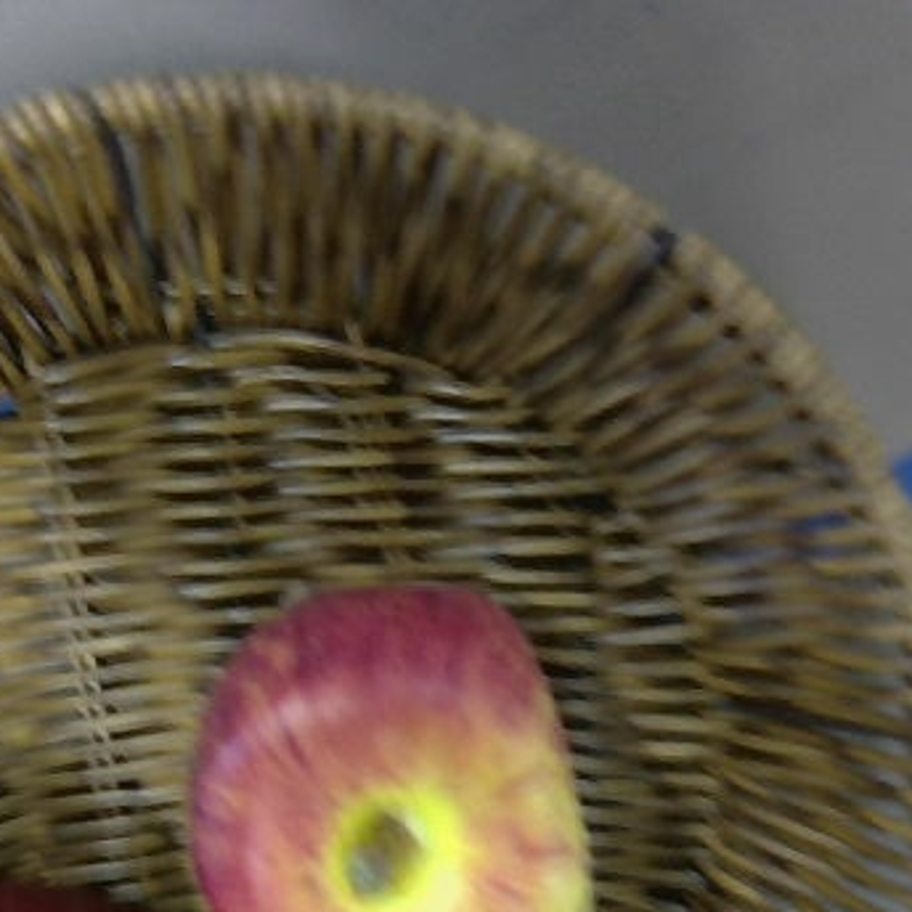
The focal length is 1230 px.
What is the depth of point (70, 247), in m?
0.208
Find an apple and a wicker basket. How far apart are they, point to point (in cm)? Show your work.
Apple: at (388, 828), depth ~ 18.3 cm
Wicker basket: at (133, 364), depth ~ 22.7 cm
Gap in the image plane ~ 9.2 cm
Depth gap = 22.7 - 18.3 = 4.4 cm
Straight-line distance = sqrt(gap in the image plane**2 + depth gap**2) = sqrt(9.2**2 + 4.4**2) = 10.2 cm
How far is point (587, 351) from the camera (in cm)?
21.8
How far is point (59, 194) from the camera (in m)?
0.199
